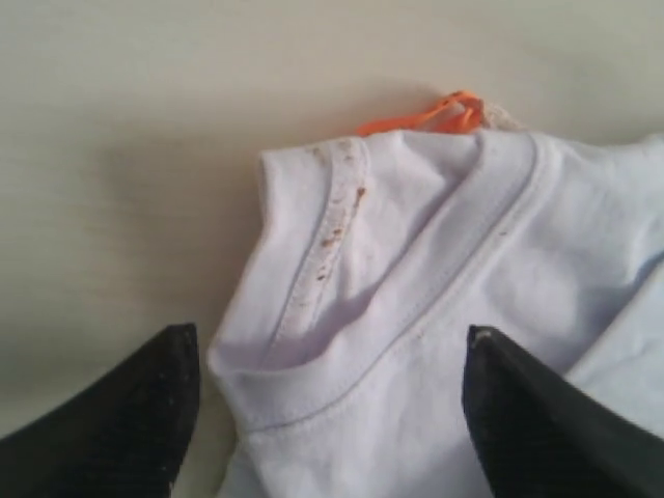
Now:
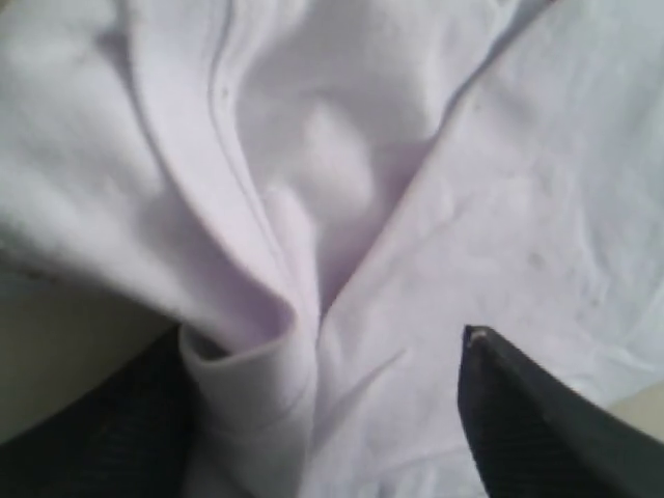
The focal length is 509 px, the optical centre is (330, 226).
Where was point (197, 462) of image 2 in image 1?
moved
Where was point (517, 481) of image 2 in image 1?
on the gripper
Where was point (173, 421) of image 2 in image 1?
on the gripper
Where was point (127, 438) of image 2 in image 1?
on the gripper
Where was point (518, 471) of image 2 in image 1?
on the gripper
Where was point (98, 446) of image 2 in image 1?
on the gripper
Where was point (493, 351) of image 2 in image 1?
on the gripper
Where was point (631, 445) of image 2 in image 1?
on the gripper
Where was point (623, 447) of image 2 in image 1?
on the gripper
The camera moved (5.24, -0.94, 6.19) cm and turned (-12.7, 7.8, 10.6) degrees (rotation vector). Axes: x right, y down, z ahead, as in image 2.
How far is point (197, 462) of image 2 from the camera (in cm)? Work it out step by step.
In image 1: it moved, so can't triangulate
Depth by eye ≈ 11.0 cm
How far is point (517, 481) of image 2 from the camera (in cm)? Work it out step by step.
In image 1: it moves with the camera, so can't triangulate
Depth by eye ≈ 8.9 cm
